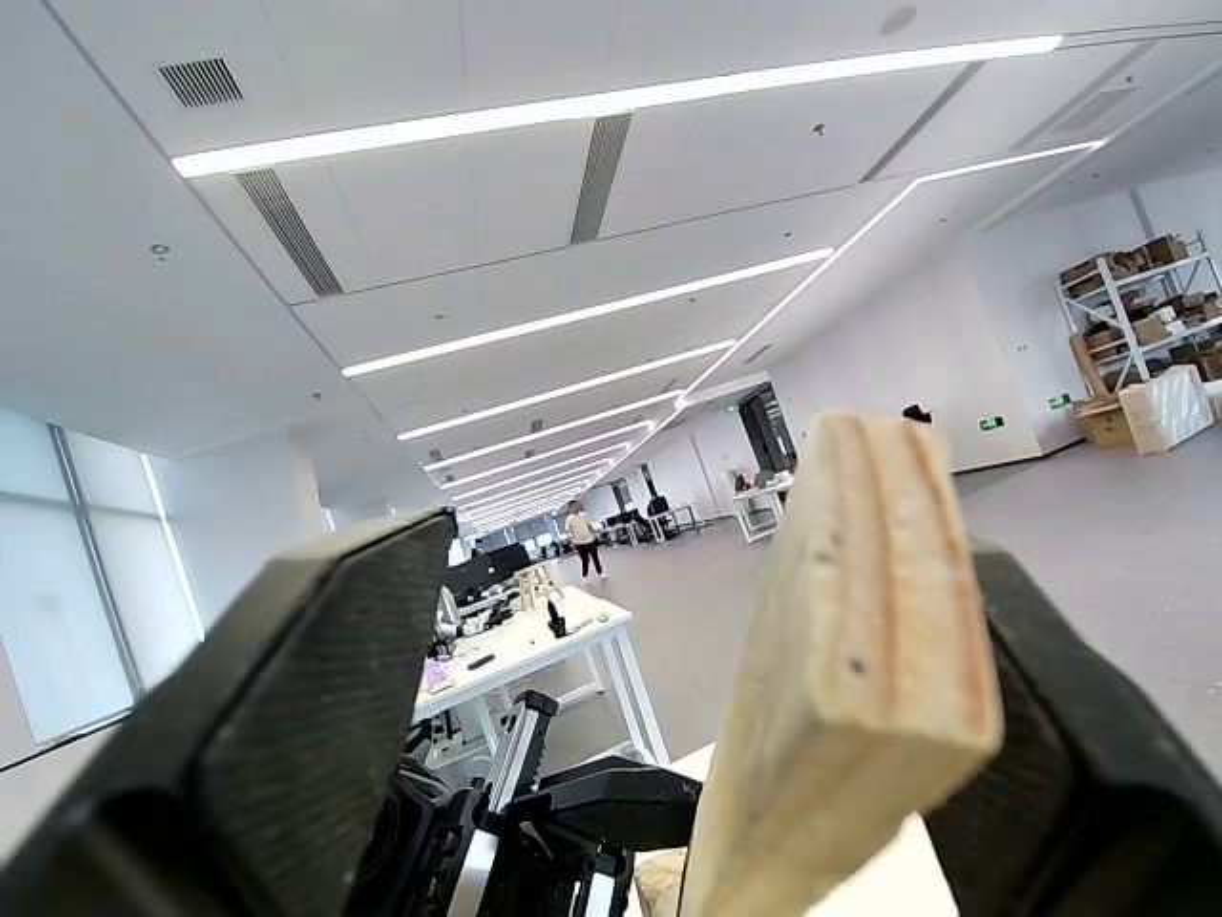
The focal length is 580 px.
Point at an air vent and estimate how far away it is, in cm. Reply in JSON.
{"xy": [199, 81], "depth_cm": 175.3}
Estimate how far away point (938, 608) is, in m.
0.062
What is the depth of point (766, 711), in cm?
7.1
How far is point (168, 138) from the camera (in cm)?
187.8
